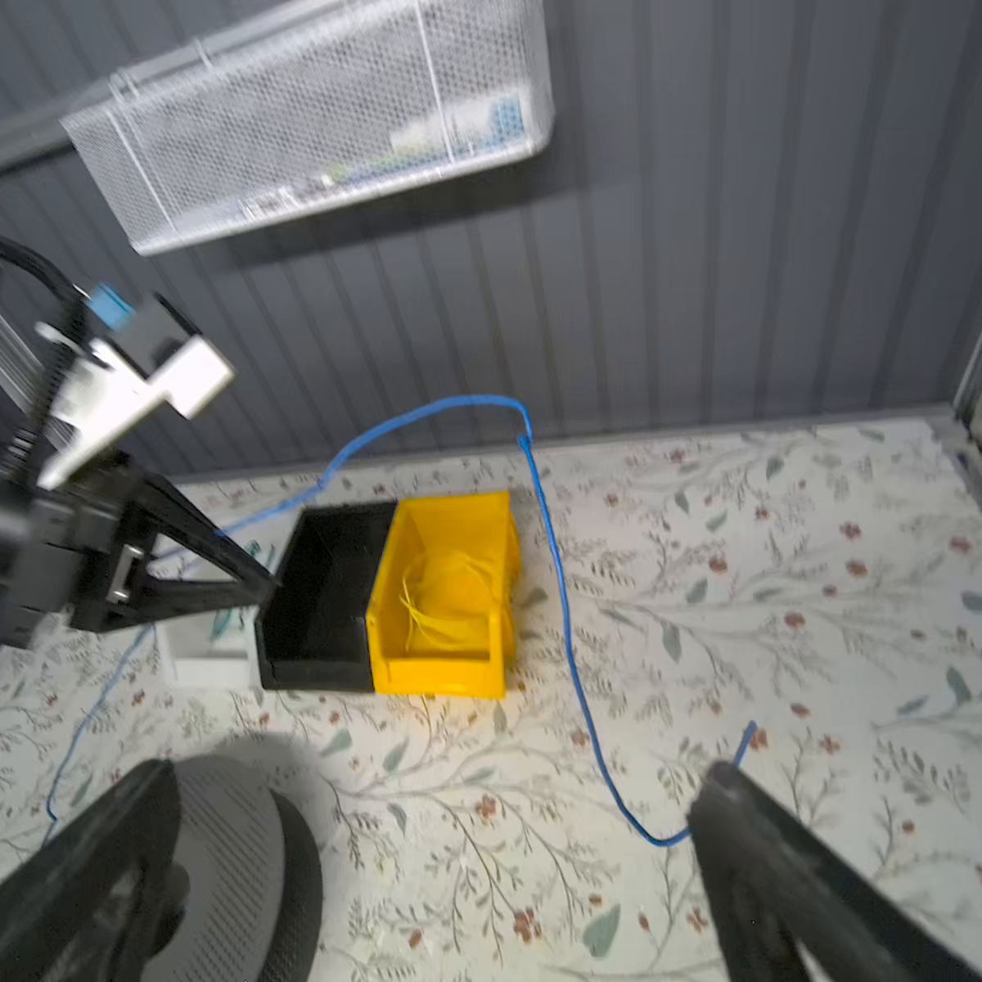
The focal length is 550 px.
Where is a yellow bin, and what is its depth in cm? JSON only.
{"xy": [440, 611], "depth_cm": 56.8}
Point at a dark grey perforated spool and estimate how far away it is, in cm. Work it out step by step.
Pixel: (244, 844)
Edge pixels: (186, 869), (321, 890)
Apparent size = sqrt((321 - 186)^2 + (890 - 869)^2) = 137 px
True size ≈ 9.9 cm
Depth = focal length * true size / apparent size = 550 * 9.9 / 137 = 39.7 cm
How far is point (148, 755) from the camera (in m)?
0.560
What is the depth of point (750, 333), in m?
0.584
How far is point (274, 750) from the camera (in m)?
0.522
